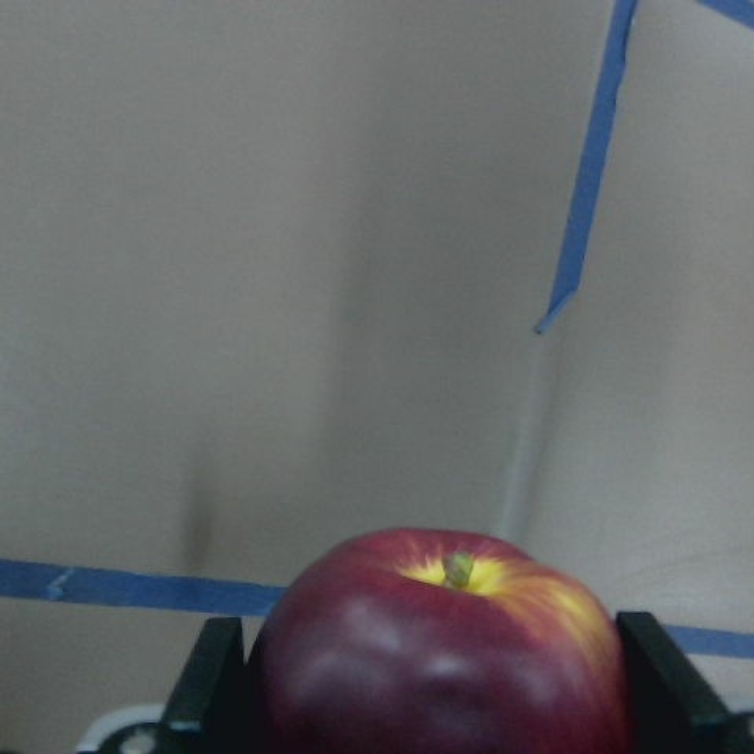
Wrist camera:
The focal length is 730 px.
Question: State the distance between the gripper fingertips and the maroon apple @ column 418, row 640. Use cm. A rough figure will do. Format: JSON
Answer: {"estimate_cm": 3}

